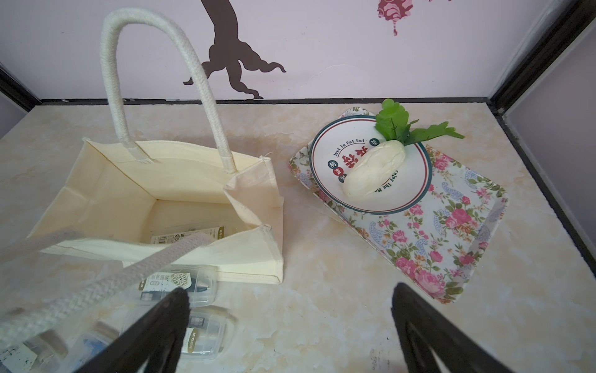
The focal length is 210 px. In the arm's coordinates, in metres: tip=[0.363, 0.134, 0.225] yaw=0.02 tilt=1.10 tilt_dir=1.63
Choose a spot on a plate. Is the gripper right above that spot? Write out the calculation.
Plate: pixel (342, 143)
Going straight down, the gripper lands at: (305, 328)
Gap right in the image ≈ 0.083 m
Gap up in the image ≈ 0.276 m
Image right, in the arm's axes = (cos(yaw), sin(yaw)) = (cos(0.02), sin(0.02)) = (1.000, 0.020)
Image up, in the arm's axes = (-sin(yaw), cos(yaw)) = (-0.020, 1.000)
Move = gap right × image right + gap up × image up = 0.083 × (1.000, 0.020) + 0.276 × (-0.020, 1.000) = (0.077, 0.278) m
Goal = tip + move = (0.363, 0.134) + (0.077, 0.278) = (0.440, 0.412) m
Length of the move = √(0.077² + 0.278²) = 0.288 m
Lined up (within 0.02 m)? 0.288 ≥ 0.02, so no
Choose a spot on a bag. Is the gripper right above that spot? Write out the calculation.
Bag: pixel (139, 191)
Going straight down, the gripper lands at: (305, 328)
Gap right in the image ≈ -0.242 m
Gap up in the image ≈ 0.157 m
Image right, in the arm's axes = (cos(yaw), sin(yaw)) = (cos(0.02), sin(0.02)) = (1.000, 0.020)
Image up, in the arm's axes = (-sin(yaw), cos(yaw)) = (-0.020, 1.000)
Move = gap right × image right + gap up × image up = -0.242 × (1.000, 0.020) + 0.157 × (-0.020, 1.000) = (-0.245, 0.152) m
Goal = tip + move = (0.363, 0.134) + (-0.245, 0.152) = (0.118, 0.286) m
Length of the move = √((-0.245)² + 0.152²) = 0.288 m
Lined up (within 0.02 m)? 0.288 ≥ 0.02, so no
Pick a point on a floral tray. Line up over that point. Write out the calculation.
Floral tray: pixel (433, 238)
Going straight down, the gripper lands at: (305, 328)
Gap right in the image ≈ 0.194 m
Gap up in the image ≈ 0.103 m
Image right, in the arm's axes = (cos(yaw), sin(yaw)) = (cos(0.02), sin(0.02)) = (1.000, 0.020)
Image up, in the arm's axes = (-sin(yaw), cos(yaw)) = (-0.020, 1.000)
Move = gap right × image right + gap up × image up = 0.194 × (1.000, 0.020) + 0.103 × (-0.020, 1.000) = (0.192, 0.107) m
Goal = tip + move = (0.363, 0.134) + (0.192, 0.107) = (0.555, 0.241) m
Length of the move = √(0.192² + 0.107²) = 0.220 m
Lined up already (within 0.02 m)? 0.220 ≥ 0.02, so no
